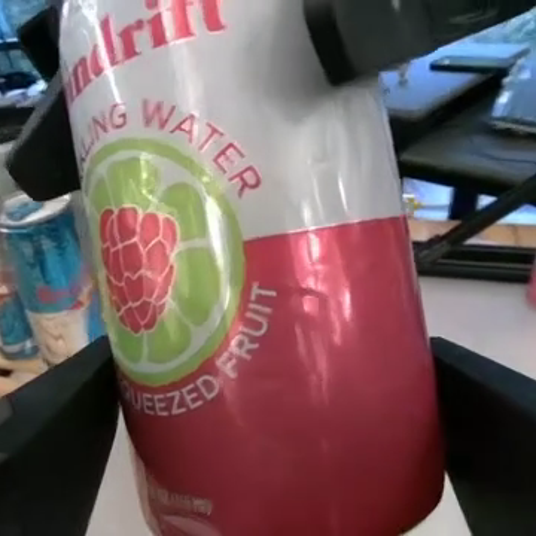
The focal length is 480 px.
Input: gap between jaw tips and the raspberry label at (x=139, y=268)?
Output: 4.3 centimetres away.
